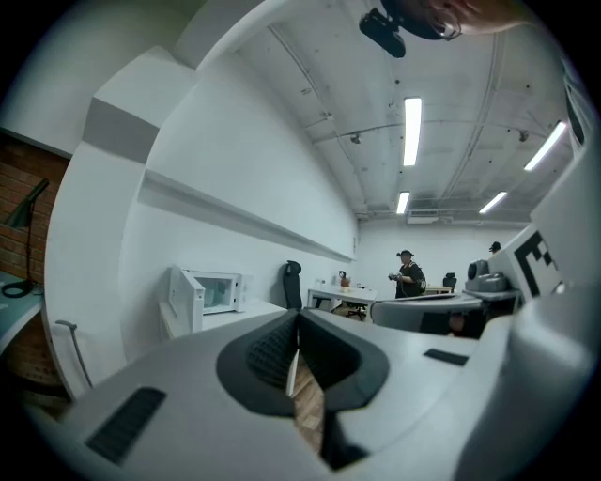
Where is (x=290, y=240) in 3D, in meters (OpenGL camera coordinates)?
(-0.117, -0.006, -1.747)

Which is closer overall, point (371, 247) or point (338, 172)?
point (338, 172)

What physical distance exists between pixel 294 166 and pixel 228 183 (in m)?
0.914

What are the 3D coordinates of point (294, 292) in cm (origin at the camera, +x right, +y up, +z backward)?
(-6.5, -59.4, -155.2)

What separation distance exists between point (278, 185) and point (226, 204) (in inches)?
22.79

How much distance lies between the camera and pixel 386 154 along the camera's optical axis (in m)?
2.126

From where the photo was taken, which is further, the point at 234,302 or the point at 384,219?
the point at 384,219

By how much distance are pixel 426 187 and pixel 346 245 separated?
2552 millimetres

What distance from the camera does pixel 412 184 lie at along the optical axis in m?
2.735

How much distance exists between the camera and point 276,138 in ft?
4.189

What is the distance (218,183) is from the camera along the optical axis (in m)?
0.819

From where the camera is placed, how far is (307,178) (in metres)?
1.803

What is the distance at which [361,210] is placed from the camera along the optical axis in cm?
409.4

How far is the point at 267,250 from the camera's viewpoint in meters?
1.415

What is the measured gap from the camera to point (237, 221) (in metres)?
1.123

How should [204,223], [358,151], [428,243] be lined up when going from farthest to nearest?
[428,243] → [358,151] → [204,223]

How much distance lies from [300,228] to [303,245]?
428 mm

